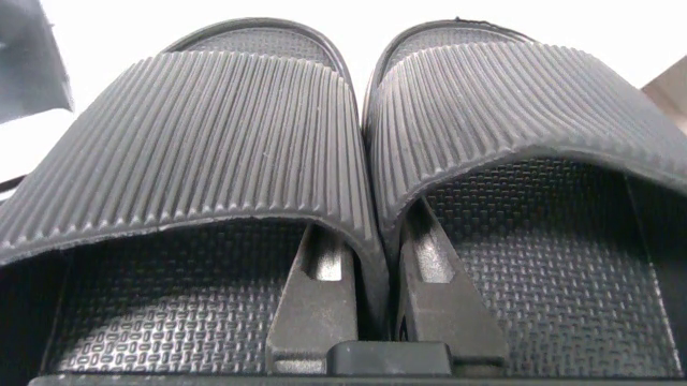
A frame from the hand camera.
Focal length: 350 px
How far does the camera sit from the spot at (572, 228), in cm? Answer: 12.6
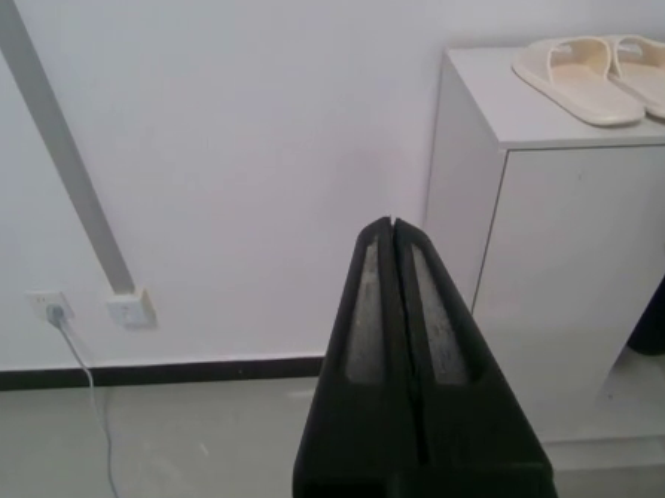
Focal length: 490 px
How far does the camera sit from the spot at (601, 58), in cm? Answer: 45.4
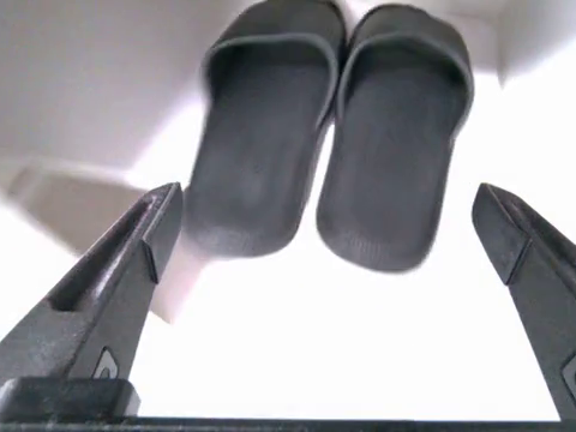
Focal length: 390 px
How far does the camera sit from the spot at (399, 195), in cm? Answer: 19.1
